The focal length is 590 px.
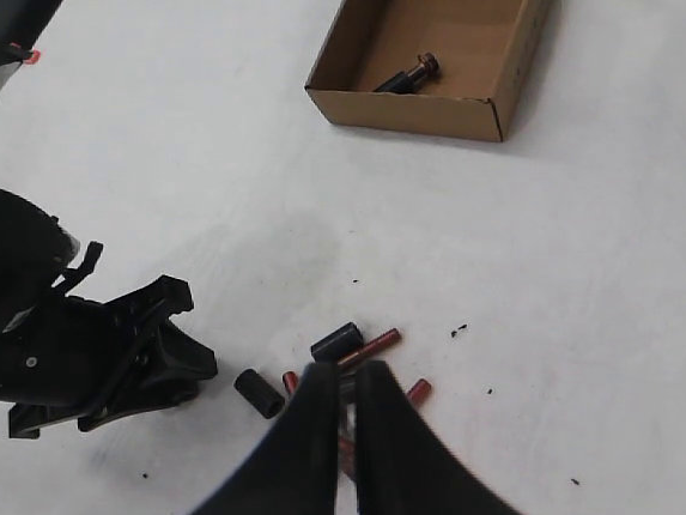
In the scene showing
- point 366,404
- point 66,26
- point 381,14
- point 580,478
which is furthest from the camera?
point 66,26

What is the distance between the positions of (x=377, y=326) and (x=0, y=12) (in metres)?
1.35

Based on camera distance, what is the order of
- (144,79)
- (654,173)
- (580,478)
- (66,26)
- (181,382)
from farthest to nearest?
(66,26)
(144,79)
(181,382)
(654,173)
(580,478)

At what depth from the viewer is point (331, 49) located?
458 mm

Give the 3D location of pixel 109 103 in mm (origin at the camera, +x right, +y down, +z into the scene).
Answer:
(-244, -161, 610)

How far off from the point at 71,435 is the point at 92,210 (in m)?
0.21

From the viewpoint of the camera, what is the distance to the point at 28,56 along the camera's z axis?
0.70 meters

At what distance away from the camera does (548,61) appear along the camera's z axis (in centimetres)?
43.3

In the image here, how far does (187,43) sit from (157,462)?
0.41 meters

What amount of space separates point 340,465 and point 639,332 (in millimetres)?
197

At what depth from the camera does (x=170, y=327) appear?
0.39 meters

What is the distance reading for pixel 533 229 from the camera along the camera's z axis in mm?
390

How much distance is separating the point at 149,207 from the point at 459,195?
0.28 m

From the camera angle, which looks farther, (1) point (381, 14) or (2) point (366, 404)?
(1) point (381, 14)

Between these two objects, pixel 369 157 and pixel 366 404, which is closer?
pixel 366 404

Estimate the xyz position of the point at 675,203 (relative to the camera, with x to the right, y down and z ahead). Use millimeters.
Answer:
(206, -34, 362)

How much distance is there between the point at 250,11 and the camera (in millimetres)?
584

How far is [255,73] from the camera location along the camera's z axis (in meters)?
0.55

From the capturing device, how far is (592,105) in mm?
407

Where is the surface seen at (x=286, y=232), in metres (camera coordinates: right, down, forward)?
(-0.045, -0.020, 0.464)

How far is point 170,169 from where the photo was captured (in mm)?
540

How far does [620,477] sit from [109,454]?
1.142ft
